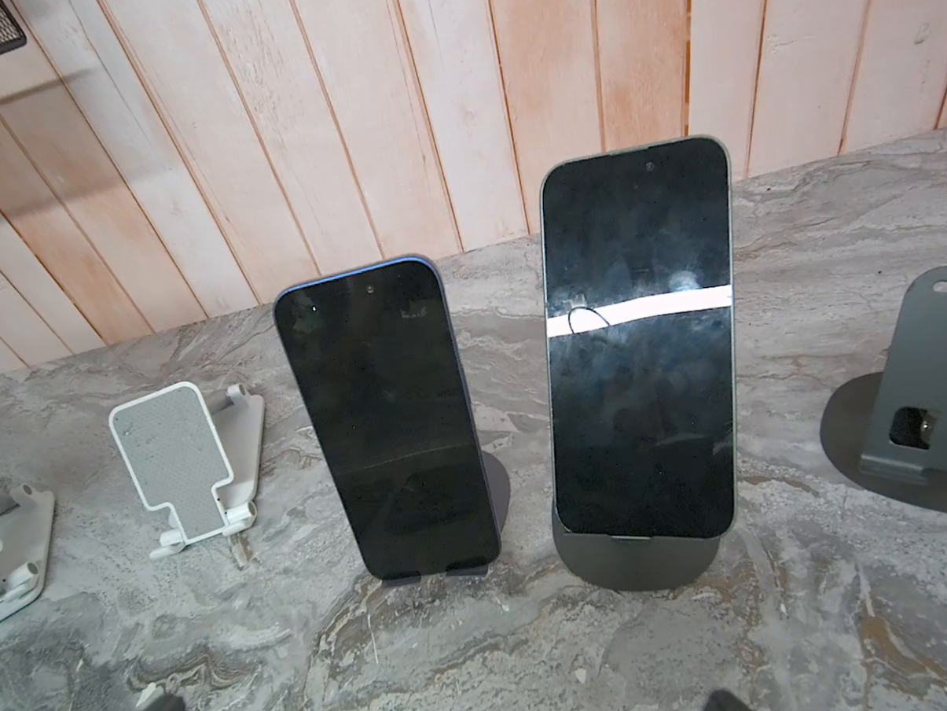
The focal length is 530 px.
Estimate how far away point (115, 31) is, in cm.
41.5
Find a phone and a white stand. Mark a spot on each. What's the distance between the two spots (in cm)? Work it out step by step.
Phone: pixel (365, 326), depth ≈ 21.5 cm
White stand: pixel (192, 451), depth ≈ 34.8 cm
Difference in the image plane ≈ 14.3 cm
Depth difference = 34.8 - 21.5 = 13.3 cm
Distance = √(difference in the image plane² + depth difference²) = √(14.3² + 13.3²) = 19.5 cm
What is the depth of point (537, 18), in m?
0.393
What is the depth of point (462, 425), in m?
0.233
